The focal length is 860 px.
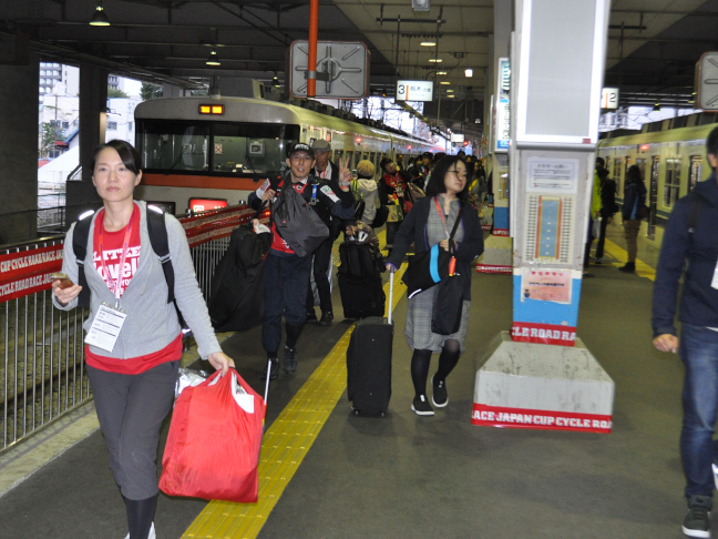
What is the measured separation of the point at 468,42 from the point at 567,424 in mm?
18468

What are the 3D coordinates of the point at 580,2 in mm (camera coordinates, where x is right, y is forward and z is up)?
(1355, 5249, 1633)

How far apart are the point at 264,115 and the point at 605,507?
9.73 m

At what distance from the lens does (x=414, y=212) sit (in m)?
5.64

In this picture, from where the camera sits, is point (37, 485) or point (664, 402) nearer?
point (37, 485)

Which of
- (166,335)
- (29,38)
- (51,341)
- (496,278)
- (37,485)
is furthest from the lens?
(29,38)

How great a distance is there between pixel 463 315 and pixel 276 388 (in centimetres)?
154

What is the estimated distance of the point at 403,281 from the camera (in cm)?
565

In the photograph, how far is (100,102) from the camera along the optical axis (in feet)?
113

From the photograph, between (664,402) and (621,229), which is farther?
(621,229)

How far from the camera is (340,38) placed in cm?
2295

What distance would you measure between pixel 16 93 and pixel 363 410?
19.7 m

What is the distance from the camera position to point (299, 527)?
154 inches

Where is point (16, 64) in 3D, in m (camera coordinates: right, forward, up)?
(-8.20, 20.65, 4.89)

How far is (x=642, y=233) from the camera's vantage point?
20.9 meters

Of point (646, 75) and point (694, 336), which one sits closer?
point (694, 336)

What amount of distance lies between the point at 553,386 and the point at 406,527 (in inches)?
72.5

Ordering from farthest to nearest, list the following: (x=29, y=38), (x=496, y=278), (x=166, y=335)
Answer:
(x=29, y=38) > (x=496, y=278) > (x=166, y=335)

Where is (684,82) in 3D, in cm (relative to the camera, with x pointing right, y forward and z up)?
(1309, 3443, 752)

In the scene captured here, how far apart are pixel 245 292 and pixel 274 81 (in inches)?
1174

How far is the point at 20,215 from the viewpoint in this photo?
19.9 metres

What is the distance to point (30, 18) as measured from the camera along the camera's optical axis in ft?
64.2

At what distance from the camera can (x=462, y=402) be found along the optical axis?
607cm
